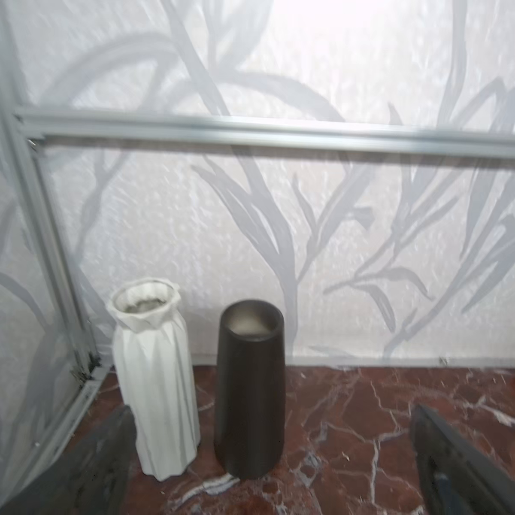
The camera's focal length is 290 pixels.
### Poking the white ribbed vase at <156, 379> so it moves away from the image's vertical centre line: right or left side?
right

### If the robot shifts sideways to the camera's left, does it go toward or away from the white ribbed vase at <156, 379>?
toward

